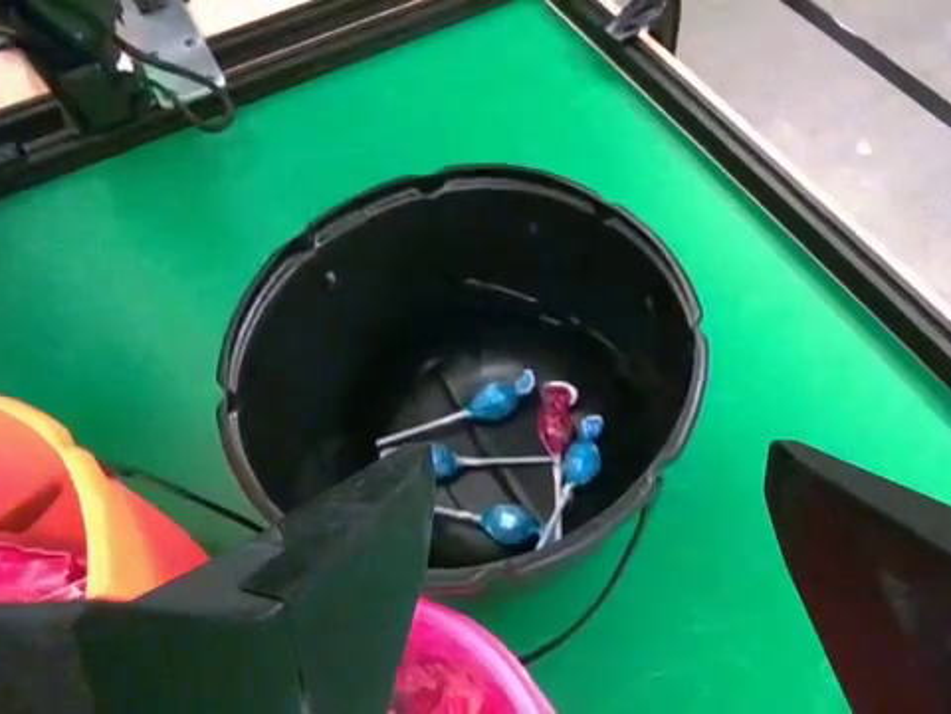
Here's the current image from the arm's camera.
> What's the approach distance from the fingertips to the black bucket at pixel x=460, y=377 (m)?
Approx. 0.249 m.
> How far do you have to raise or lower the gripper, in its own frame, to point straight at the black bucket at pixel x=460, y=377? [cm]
The up/down offset of the black bucket at pixel x=460, y=377 from the tool axis, in the gripper frame, is 8.5 cm down.
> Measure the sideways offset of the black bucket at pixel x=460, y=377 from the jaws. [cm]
Roughly 6.3 cm to the left for the black bucket at pixel x=460, y=377.
